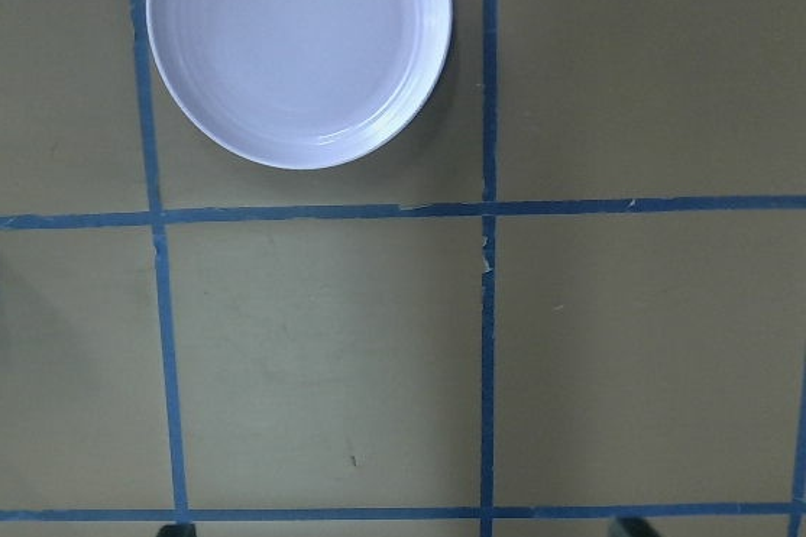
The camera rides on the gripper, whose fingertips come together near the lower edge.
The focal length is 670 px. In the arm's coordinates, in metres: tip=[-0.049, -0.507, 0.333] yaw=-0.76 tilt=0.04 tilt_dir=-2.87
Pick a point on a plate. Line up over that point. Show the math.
Plate: at (300, 52)
Where the gripper would land: (376, 304)
Error right in the picture: about -0.049 m
Error up in the picture: about 0.179 m
Picture right, in the arm's axes = (cos(yaw), sin(yaw)) = (cos(-0.76), sin(-0.76)) = (0.725, -0.689)
Picture up, in the arm's axes = (-sin(yaw), cos(yaw)) = (0.689, 0.725)
Move = error right * picture right + error up * picture up = -0.049 * (0.725, -0.689) + 0.179 * (0.689, 0.725) = (0.088, 0.164) m
Goal = tip + move = (-0.049, -0.507) + (0.088, 0.164) = (0.039, -0.343) m
Distance to move = sqrt(0.088^2 + 0.164^2) = 0.186 m
Lined up already (within 0.02 m)? 0.186 >= 0.02, so no
